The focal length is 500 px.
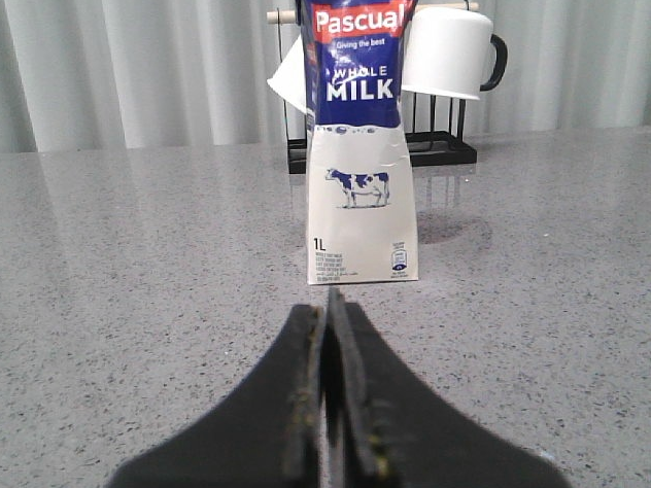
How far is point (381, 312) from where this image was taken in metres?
0.308

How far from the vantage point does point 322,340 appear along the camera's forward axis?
0.106 m

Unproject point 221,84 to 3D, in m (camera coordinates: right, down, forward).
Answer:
(-0.152, -0.234, 0.734)

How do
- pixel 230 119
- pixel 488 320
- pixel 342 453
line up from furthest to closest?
pixel 230 119 → pixel 488 320 → pixel 342 453

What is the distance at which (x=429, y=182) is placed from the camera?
54.6cm

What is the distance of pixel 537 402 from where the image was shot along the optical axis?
0.767 ft

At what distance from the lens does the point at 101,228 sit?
46.2 centimetres

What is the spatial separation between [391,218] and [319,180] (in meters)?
0.052

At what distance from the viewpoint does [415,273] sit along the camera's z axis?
340 mm

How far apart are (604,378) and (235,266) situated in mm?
243

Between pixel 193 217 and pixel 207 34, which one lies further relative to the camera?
pixel 207 34

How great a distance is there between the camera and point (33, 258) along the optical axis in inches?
15.87

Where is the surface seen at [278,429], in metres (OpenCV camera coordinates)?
(-0.006, 0.024, 0.068)

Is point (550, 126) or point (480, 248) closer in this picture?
point (480, 248)

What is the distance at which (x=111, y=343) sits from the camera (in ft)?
0.955

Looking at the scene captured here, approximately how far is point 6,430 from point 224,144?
59.1 centimetres

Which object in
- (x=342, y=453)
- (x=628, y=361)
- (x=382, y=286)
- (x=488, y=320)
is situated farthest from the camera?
(x=382, y=286)

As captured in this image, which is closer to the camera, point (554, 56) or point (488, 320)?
point (488, 320)

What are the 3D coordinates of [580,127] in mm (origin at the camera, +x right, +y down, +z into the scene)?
(395, -181, 782)

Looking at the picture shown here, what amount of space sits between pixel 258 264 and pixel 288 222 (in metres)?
0.085

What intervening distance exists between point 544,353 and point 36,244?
39.9cm

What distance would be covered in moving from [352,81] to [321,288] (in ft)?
0.449

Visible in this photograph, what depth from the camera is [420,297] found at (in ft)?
1.061
